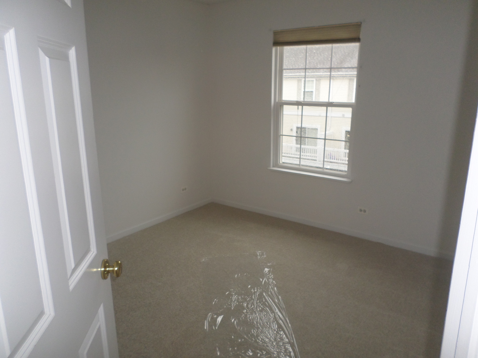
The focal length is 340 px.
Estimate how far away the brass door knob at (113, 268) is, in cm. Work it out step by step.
Edge pixels: (100, 269), (121, 269)
Physical size ≈ 7.1 cm
Size in pixels = 121 - 100 = 21 px
Distance = focal length · physical size / size in pixels = 340 · 7.1 / 21 = 115.0 cm
